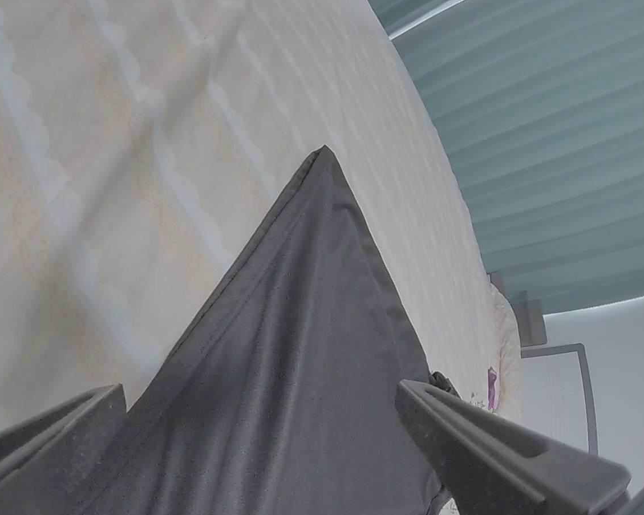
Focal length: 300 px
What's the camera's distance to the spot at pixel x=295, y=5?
37.5 centimetres
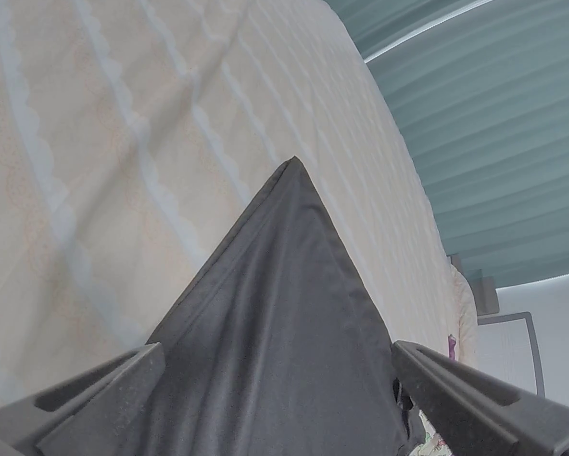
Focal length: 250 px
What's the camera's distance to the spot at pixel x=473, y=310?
113.0 centimetres
